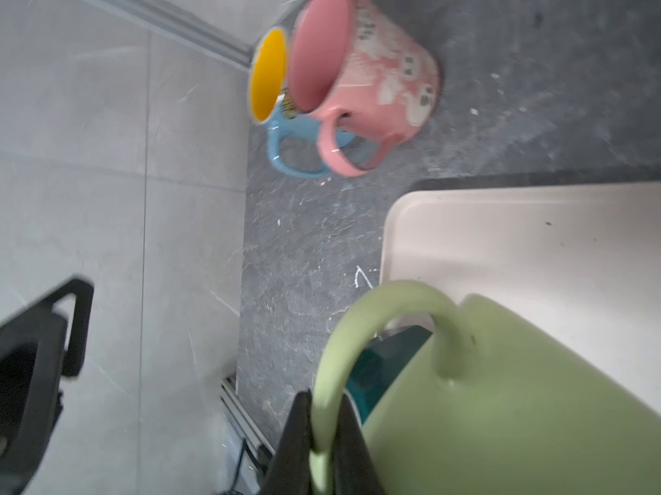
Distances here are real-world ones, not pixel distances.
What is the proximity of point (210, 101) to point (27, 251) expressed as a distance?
0.42 metres

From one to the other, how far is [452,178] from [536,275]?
10.0 centimetres

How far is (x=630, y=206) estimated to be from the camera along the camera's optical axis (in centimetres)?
17.1

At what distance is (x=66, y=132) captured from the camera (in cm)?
46.3

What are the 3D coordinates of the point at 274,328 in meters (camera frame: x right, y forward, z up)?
(-0.100, 0.495, -0.135)

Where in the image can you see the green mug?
[546,407]

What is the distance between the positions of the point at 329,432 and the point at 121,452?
0.73m

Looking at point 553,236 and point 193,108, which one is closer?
point 553,236

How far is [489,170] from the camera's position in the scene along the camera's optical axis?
0.761ft

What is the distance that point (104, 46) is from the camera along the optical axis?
48.7 centimetres

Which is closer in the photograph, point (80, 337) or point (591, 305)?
point (591, 305)

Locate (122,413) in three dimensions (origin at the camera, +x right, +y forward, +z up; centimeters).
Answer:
(-42.2, 55.5, -31.6)

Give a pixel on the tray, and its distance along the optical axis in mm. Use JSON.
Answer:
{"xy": [546, 235], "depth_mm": 201}

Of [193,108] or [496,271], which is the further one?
[193,108]

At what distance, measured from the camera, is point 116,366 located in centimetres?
54.1

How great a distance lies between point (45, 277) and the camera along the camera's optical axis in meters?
0.46

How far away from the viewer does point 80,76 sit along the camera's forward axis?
1.538 ft

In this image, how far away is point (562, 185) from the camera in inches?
7.52

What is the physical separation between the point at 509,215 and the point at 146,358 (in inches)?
26.67
